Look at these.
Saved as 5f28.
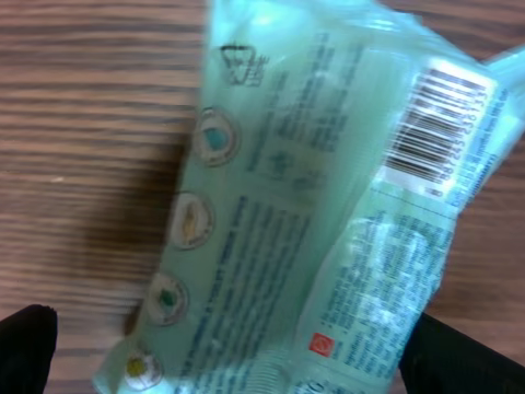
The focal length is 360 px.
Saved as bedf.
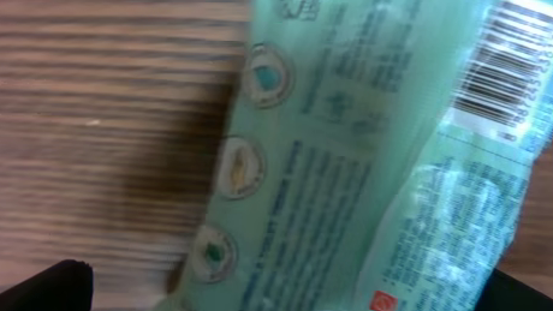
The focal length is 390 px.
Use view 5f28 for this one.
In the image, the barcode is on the right.
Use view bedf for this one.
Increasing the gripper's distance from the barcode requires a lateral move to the left.
